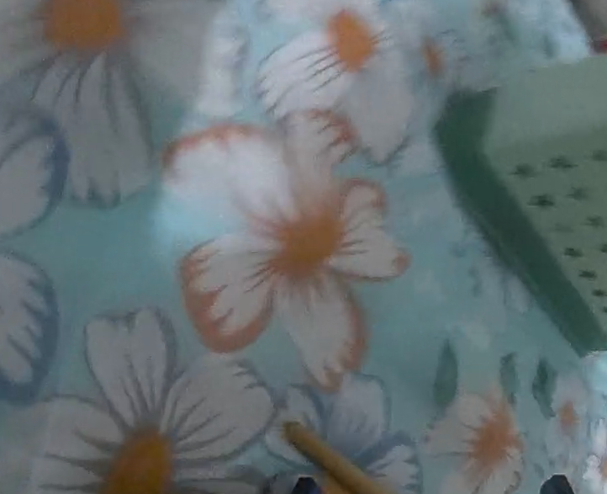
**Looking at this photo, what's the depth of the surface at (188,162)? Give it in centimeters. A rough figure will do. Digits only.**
11

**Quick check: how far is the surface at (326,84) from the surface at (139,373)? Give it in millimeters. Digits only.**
82

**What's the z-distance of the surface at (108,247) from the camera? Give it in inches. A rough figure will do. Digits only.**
4

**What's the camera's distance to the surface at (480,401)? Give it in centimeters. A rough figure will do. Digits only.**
16

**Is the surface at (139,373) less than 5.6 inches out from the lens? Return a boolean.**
true

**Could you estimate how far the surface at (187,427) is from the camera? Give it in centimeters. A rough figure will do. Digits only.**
10

